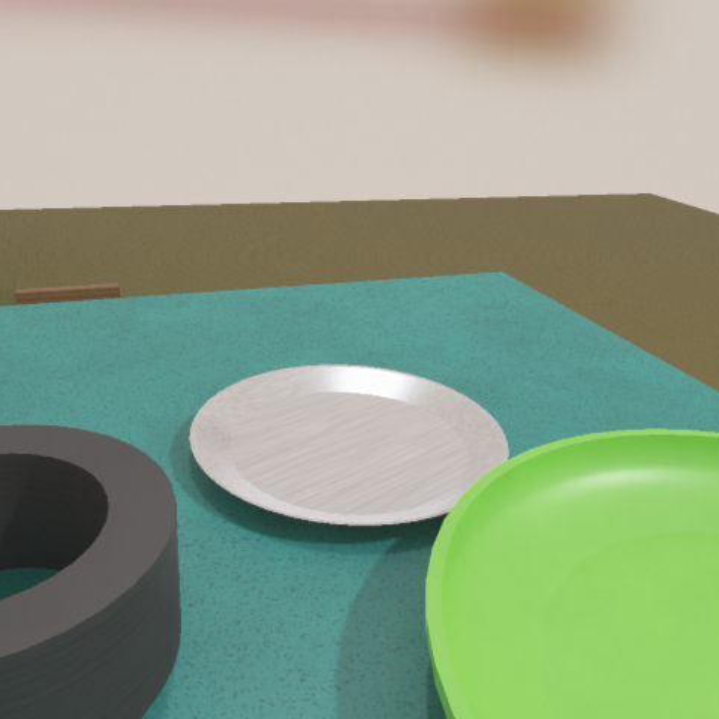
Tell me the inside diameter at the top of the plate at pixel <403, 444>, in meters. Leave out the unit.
0.147
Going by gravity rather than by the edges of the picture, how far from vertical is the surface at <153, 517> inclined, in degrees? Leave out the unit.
90
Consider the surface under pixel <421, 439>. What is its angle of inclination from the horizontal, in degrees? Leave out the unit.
0
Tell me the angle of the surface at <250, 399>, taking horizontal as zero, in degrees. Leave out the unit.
26
